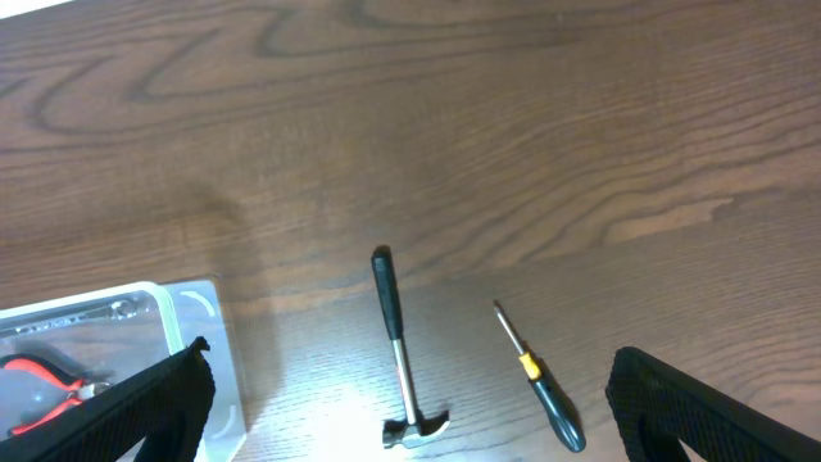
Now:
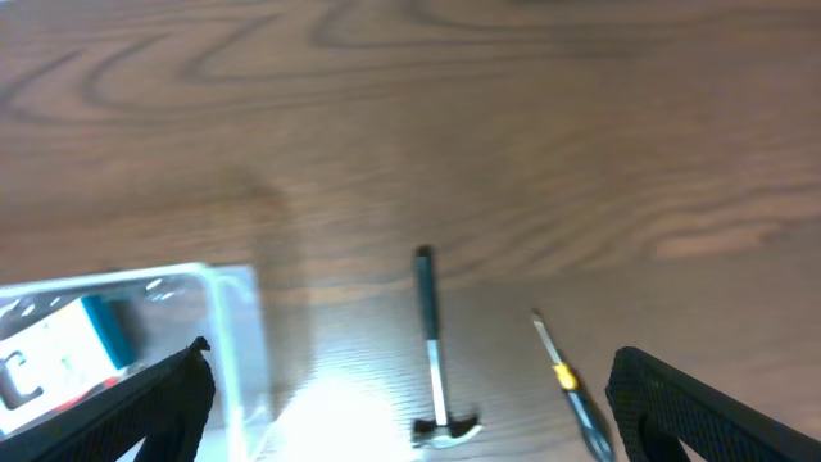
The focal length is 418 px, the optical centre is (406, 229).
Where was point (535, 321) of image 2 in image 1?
[497, 313]
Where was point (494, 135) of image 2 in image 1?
[442, 132]
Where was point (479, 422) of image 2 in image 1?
[449, 418]
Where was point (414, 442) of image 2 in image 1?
[386, 442]
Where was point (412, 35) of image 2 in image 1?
[354, 39]
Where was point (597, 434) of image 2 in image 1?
[564, 422]
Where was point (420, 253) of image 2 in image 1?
[377, 255]
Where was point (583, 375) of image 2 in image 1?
[545, 363]
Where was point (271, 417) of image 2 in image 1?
[244, 429]
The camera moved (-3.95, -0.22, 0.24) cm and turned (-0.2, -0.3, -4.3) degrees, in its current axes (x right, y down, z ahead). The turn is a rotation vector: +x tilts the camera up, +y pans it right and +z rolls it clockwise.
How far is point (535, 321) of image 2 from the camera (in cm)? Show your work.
In image 1: (497, 313)
Lens distortion: small
Corrected for the turn = (497, 313) rotated by (0.2, 0.3, 4.3) degrees = (493, 318)
Parallax in x = 493 - 535 = -42 px
Pixels from centre = 493 - 406 = 87 px
Depth = (focal length · move right - pixels from centre · move ahead) / parallax = (418 · (-3.95) - 87 · 0.24) / (-42) = (-1651.1 - 20.88) / (-42) = -1671.98 / (-42) = 39.8 cm
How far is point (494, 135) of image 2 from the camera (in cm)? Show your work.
In image 1: (442, 132)
Lens distortion: small
Corrected for the turn = (442, 132) rotated by (0.2, 0.3, 4.3) degrees = (451, 133)
Parallax in x = 451 - 494 = -43 px
Pixels from centre = 451 - 406 = 45 px
Depth = (focal length · move right - pixels from centre · move ahead) / parallax = (418 · (-3.95) - 45 · 0.24) / (-43) = (-1651.1 - 10.8) / (-43) = -1661.9 / (-43) = 38.6 cm
